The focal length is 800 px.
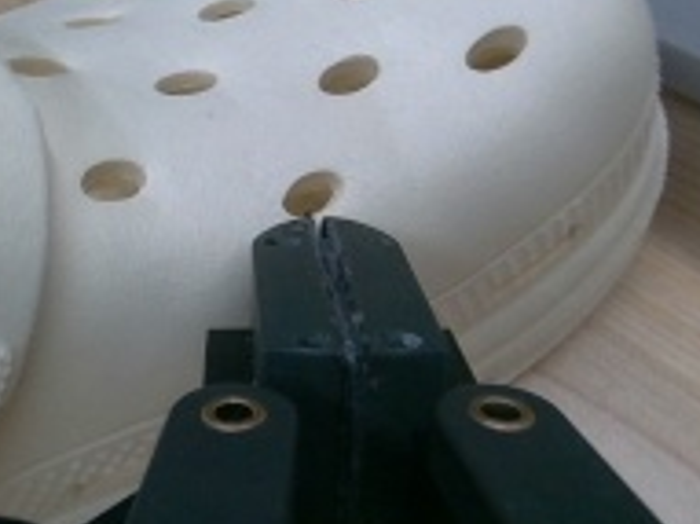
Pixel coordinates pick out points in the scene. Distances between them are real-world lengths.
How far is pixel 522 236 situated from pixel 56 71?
0.077 meters

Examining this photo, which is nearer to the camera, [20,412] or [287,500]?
[287,500]

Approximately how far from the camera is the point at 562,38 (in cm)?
12.5

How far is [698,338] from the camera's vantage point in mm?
163

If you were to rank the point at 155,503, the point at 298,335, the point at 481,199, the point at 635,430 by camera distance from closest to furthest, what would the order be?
the point at 155,503 → the point at 298,335 → the point at 481,199 → the point at 635,430

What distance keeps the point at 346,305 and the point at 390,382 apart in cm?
1.2

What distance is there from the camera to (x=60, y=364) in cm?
8.6

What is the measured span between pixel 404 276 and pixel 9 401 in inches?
1.80

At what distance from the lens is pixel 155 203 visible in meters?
0.095

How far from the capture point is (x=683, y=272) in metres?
0.170

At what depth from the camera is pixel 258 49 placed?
0.427 ft

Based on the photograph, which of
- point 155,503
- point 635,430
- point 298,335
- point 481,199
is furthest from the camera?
point 635,430

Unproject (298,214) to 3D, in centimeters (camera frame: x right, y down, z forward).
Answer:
(-0.7, -0.7, 11.1)

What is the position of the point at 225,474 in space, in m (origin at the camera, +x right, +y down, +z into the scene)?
(-0.010, 0.017, 0.063)

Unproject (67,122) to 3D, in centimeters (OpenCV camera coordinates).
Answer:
(-3.8, -1.9, 10.3)

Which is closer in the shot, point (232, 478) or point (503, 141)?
point (232, 478)

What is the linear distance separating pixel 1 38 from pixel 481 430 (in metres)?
0.112

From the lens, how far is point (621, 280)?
0.557 feet

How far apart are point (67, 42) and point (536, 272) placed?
88 millimetres

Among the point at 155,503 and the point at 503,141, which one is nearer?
the point at 155,503

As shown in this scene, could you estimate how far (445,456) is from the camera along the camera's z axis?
0.233 feet

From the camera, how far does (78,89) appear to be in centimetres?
11.4

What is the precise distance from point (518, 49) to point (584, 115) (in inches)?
0.59
